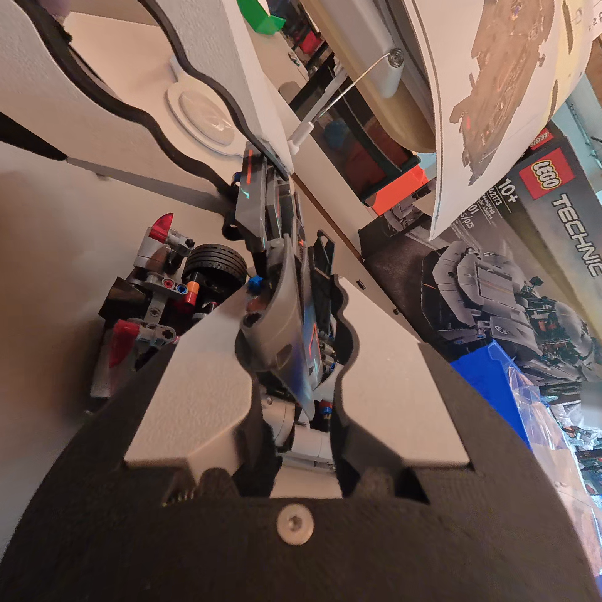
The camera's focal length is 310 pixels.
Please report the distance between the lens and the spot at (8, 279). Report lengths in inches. 6.1
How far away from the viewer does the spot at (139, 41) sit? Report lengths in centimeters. 31.6
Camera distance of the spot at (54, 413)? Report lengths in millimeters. 144
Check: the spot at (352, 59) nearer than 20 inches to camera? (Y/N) Y.
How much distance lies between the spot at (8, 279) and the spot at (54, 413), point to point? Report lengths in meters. 0.072
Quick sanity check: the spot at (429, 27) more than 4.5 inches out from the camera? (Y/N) Y.
